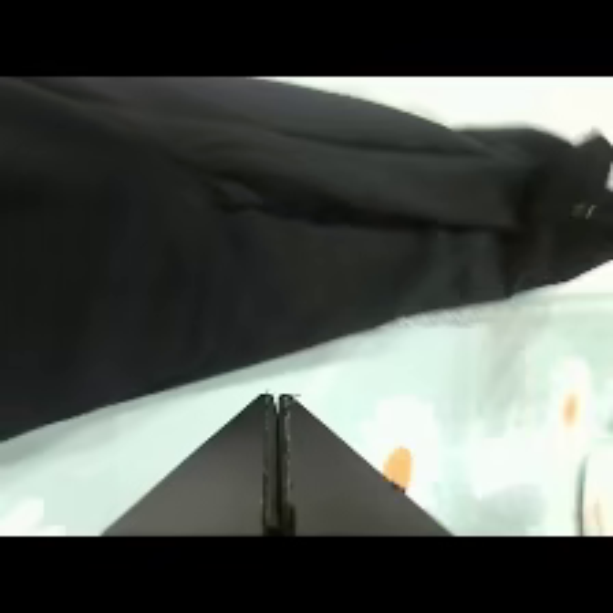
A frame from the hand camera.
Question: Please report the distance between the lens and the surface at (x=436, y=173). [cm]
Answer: 46.8

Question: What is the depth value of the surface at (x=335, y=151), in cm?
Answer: 40.8

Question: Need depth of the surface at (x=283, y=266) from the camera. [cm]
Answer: 38.0

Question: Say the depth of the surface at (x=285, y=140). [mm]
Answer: 381

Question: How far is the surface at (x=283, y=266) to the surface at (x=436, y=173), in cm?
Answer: 15.8

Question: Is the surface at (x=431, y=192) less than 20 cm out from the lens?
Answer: no

